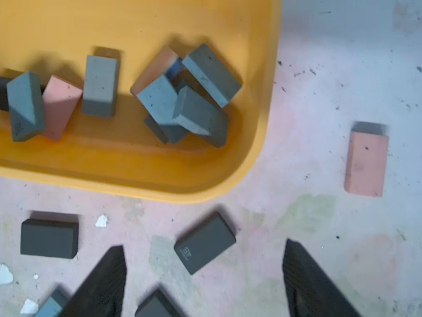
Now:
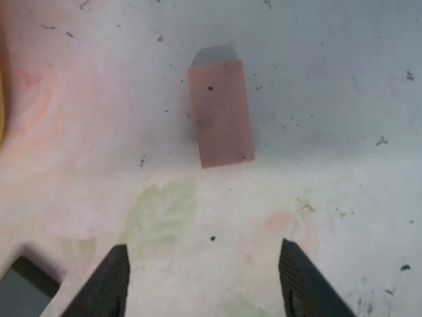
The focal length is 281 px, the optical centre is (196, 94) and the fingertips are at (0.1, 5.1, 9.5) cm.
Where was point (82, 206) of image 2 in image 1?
[262, 193]
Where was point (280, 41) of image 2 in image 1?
[410, 131]
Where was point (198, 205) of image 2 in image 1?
[334, 214]
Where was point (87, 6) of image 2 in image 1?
[298, 76]
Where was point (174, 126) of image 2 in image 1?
[332, 162]
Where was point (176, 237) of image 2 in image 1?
[315, 229]
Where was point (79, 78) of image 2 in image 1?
[281, 116]
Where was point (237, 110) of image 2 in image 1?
[379, 165]
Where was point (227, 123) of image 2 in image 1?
[371, 171]
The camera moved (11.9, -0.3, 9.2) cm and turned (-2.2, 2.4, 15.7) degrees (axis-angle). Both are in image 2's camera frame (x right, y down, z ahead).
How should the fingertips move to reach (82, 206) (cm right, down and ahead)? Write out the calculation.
In image 1: (262, 193)
Lens distortion: small
Corrected for the turn = (262, 193) rotated by (2.2, -2.4, -15.7) degrees = (271, 161)
Shift in x = 271 - 82 = 189 px
Pixels from centre = 271 - 196 = 75 px
Depth = (focal length * move right - pixels from centre * move ahead) / shift = (281 * 11.9 - 75 * 9.2) / 189 = (3343.9 - 690) / 189 = 2653.9 / 189 = 14.0 cm
Right of the camera: about -5.7 cm
Down from the camera: about 5.2 cm
Offset = (right, down, depth) - fingertips = (-5.7, 5.2, 14.0) - (0.1, 5.1, 9.5) = (-5.8, 0.1, 4.5) cm
If I closed now, would that point be between the fingertips? no
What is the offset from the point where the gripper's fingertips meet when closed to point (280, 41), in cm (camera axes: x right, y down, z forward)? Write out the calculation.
In image 1: (410, 131)
Lens distortion: small
Corrected for the turn = (410, 131) rotated by (2.2, -2.4, -15.7) degrees = (393, 63)
Shift in x = 393 - 280 = 113 px
Pixels from centre = 393 - 196 = 197 px
Depth = (focal length * move right - pixels from centre * move ahead) / shift = (281 * 11.9 - 197 * 9.2) / 113 = (3343.9 - 1812.4) / 113 = 1531.5 / 113 = 13.6 cm
Right of the camera: about 4.1 cm
Down from the camera: about -2.4 cm
Offset = (right, down, depth) - fingertips = (4.1, -2.4, 13.6) - (0.1, 5.1, 9.5) = (4.0, -7.5, 4.1) cm
If I closed now, would that point be between the fingertips? no
